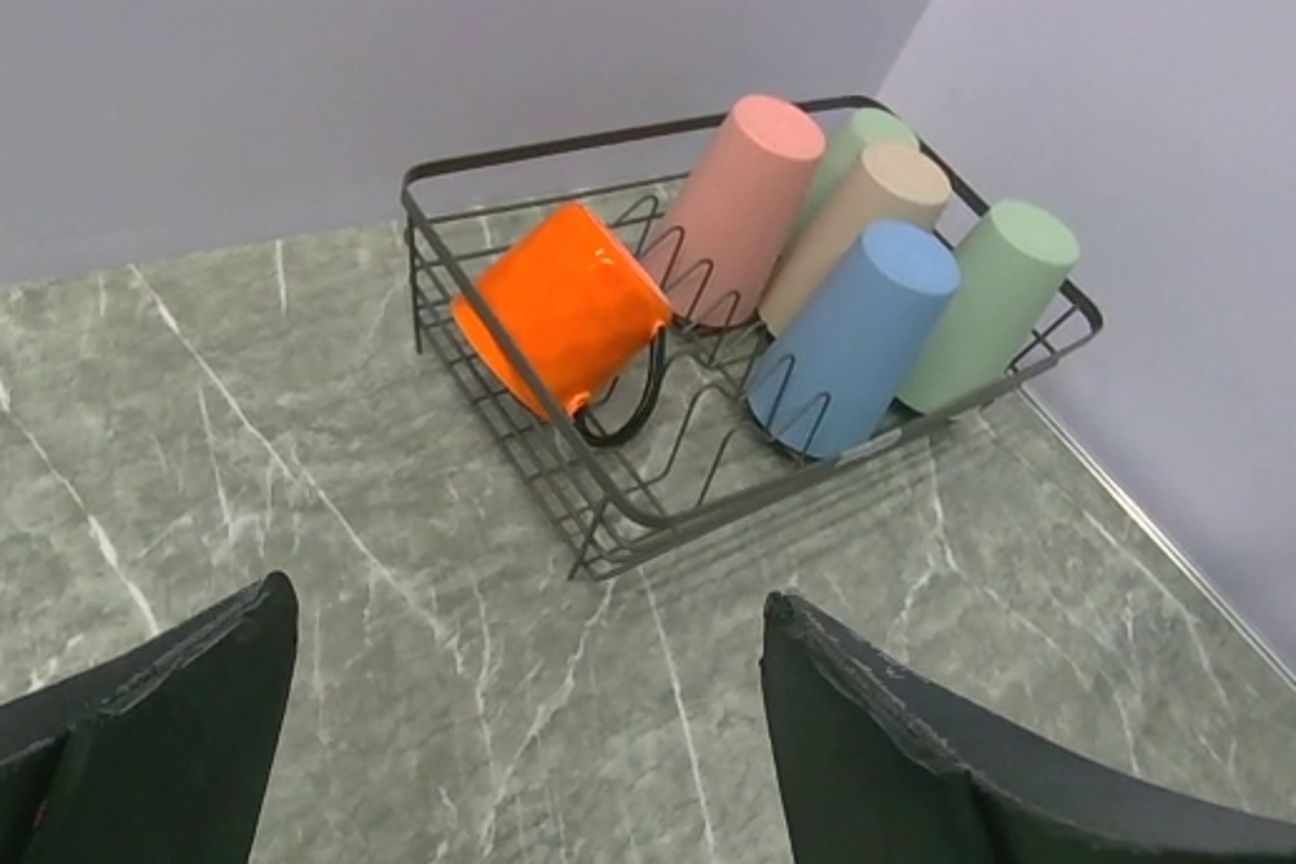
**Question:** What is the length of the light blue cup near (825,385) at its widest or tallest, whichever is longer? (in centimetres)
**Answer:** I'd put the light blue cup near (825,385) at 14.4cm.

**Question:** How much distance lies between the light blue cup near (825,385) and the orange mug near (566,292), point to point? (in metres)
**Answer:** Roughly 0.181m.

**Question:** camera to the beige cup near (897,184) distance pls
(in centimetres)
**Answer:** 58.5cm from the camera.

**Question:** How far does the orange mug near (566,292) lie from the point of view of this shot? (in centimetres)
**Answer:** That's 48.0cm.

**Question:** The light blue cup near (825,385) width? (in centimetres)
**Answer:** 7.1cm wide.

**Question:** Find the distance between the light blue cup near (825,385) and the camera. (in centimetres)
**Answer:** The light blue cup near (825,385) sits about 57.4cm away.

